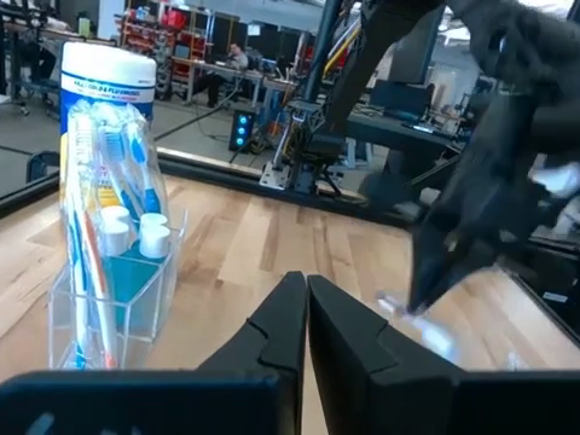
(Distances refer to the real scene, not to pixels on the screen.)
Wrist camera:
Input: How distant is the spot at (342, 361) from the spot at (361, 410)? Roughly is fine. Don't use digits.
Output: one centimetre
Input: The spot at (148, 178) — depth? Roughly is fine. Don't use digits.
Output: twenty-three centimetres
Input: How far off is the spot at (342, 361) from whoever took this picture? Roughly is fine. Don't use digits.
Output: seven centimetres
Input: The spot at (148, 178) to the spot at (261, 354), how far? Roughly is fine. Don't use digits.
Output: nineteen centimetres
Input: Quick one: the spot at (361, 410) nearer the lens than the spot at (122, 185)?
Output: yes
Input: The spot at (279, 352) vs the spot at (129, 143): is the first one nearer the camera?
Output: yes
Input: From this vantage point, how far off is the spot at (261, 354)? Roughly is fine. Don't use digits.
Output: six centimetres
